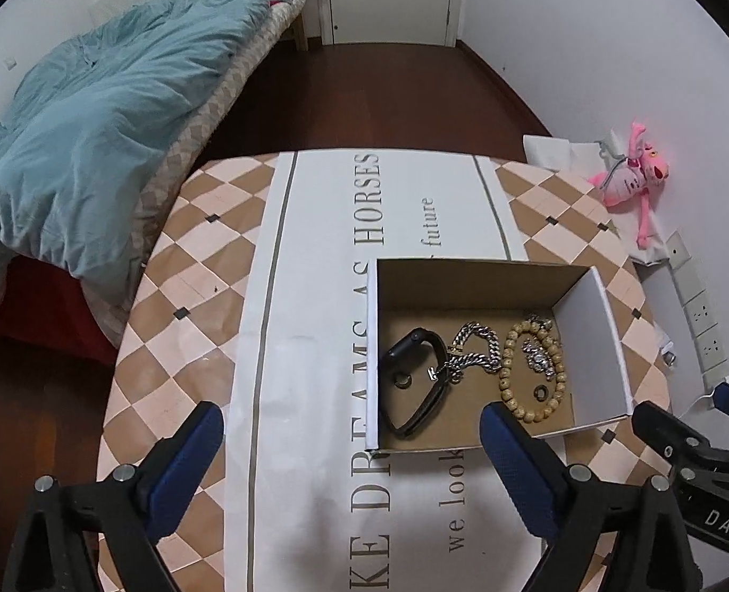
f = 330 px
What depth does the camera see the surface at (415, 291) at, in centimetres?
Depth: 24.4 centimetres.
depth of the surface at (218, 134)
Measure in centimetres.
Roughly 117.3 centimetres.
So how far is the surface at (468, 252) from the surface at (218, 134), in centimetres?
Somewhere around 130.4 centimetres.
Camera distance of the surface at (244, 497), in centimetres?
Estimated at 19.4 centimetres.
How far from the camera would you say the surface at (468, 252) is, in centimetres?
I'd say 30.3 centimetres.
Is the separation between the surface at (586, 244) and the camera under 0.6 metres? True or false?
True
